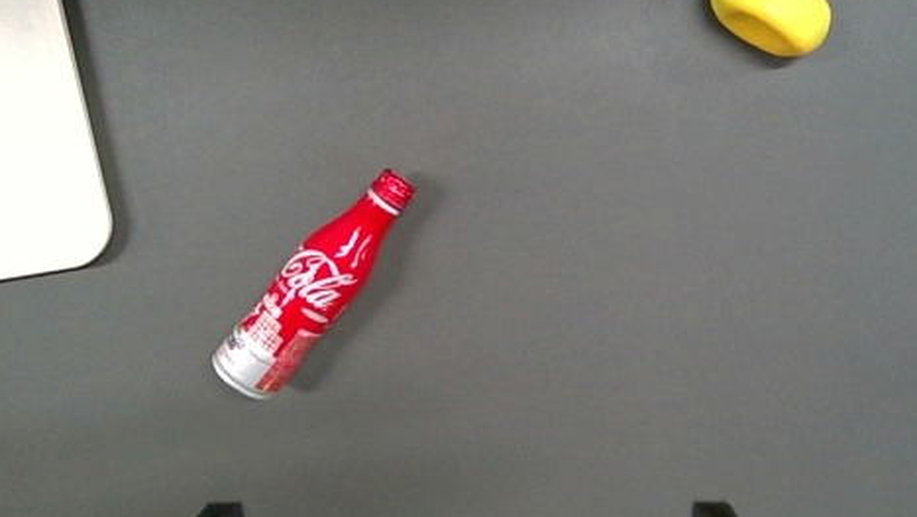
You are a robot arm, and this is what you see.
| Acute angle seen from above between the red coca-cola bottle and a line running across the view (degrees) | 51 |
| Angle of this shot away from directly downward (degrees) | 7 |
